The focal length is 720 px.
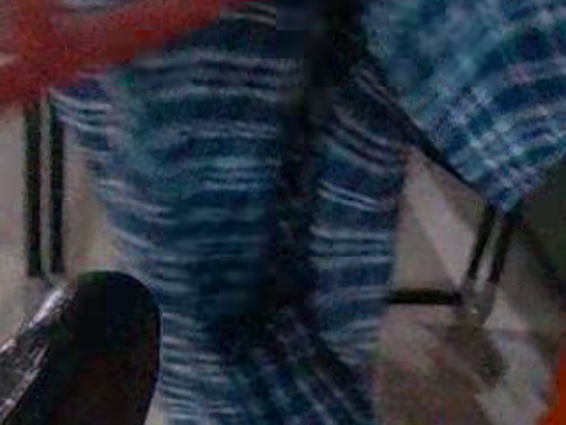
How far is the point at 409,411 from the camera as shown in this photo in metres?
0.87

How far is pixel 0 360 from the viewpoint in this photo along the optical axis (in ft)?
0.25

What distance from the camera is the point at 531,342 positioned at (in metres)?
1.00

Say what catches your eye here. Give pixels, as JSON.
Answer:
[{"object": "red hanger", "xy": [15, 20]}]

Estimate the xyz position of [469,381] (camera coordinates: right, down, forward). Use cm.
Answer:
(24.7, 22.3, 92.4)

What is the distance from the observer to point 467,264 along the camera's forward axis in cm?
97.8

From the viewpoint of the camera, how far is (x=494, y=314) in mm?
1022

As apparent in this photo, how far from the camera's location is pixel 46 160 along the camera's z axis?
79.4cm

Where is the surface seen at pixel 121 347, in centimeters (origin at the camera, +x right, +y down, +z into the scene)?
(-1.8, 1.6, 8.3)

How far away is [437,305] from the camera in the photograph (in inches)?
38.54

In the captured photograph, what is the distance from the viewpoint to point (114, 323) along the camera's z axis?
0.08 metres
